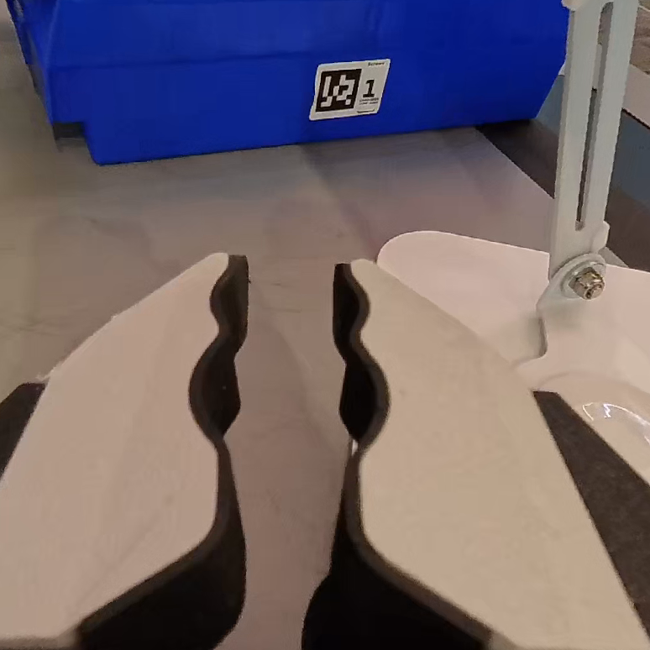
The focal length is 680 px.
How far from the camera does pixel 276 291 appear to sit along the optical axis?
27.2 centimetres

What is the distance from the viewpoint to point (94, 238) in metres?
0.279

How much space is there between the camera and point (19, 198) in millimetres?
291

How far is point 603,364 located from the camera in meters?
0.259

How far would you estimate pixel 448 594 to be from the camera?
68 mm

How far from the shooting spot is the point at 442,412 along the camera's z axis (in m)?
0.090

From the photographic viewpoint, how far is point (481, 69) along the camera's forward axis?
0.369 meters

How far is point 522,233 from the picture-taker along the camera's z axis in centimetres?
33.0
